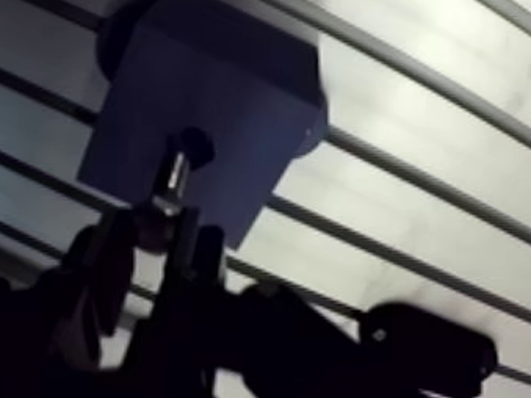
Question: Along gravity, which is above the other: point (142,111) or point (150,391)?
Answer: Point (150,391)

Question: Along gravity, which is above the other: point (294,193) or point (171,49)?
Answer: Point (171,49)

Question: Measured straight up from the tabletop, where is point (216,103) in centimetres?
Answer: 7.0 cm

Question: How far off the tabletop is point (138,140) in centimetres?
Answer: 7.0 cm

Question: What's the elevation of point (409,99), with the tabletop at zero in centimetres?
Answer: 0.0 cm

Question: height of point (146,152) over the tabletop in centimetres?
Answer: 7.1 cm

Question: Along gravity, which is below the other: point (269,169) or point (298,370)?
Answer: Point (269,169)

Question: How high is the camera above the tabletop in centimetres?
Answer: 27.0 cm

